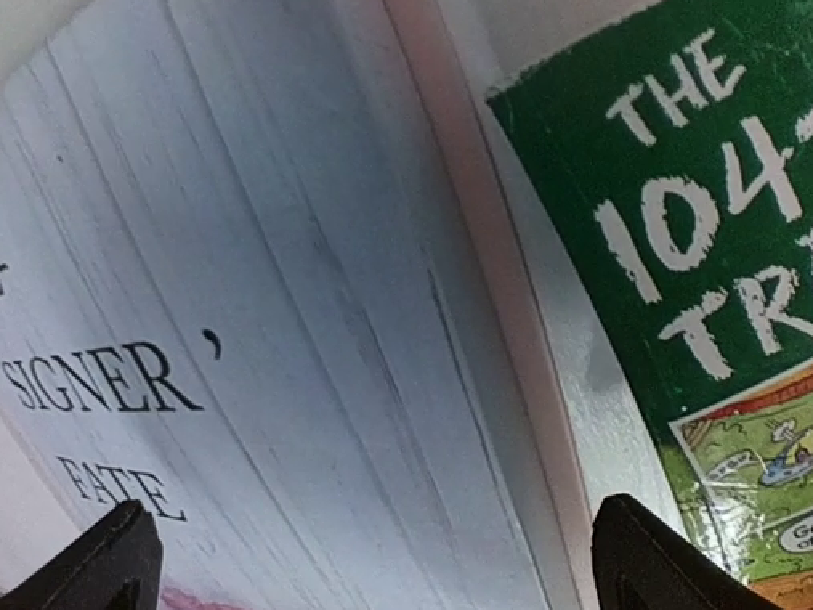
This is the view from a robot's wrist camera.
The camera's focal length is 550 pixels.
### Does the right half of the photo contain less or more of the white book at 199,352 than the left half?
less

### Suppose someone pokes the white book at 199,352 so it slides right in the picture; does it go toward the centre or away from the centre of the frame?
toward the centre

